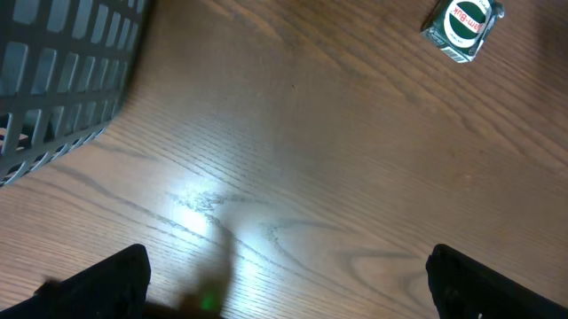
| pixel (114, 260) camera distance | 3 inches |
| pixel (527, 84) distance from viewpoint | 14 inches |
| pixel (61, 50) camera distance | 7 inches |
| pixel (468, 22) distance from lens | 12 inches |
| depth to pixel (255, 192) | 14 inches |
